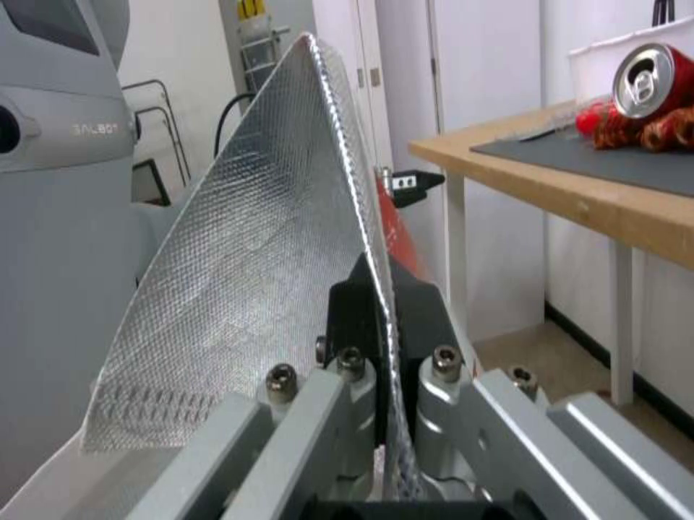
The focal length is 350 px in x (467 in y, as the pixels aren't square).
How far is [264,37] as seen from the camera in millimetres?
3084

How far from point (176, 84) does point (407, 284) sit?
9.960ft

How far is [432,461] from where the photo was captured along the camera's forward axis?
0.093 metres

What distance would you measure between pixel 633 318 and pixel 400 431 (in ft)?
4.162

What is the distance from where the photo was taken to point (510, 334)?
1.441 meters

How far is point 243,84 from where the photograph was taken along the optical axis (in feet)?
10.015

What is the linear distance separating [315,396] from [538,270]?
5.040ft

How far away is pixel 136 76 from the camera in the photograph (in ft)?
8.395

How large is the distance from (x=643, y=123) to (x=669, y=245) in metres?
0.180

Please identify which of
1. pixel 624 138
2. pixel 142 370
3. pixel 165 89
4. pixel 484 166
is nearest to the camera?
pixel 142 370

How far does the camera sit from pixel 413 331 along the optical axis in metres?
0.103

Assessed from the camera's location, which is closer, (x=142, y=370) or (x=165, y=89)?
(x=142, y=370)

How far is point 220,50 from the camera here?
8.915 feet

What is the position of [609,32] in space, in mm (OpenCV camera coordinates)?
(742, -489, 968)

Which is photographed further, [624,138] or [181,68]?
[181,68]

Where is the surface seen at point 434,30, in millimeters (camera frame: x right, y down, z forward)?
(288, -571, 1132)

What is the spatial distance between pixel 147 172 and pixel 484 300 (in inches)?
76.28

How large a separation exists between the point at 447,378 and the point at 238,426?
0.168 ft

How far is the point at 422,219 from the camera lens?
51.68 inches

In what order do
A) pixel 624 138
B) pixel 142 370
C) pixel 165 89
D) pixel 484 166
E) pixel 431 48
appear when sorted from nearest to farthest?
pixel 142 370
pixel 624 138
pixel 484 166
pixel 431 48
pixel 165 89

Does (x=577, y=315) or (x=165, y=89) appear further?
(x=165, y=89)

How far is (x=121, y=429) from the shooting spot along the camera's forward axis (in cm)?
16.8

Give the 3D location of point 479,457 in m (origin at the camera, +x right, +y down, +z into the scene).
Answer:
(0.031, 0.033, 0.079)
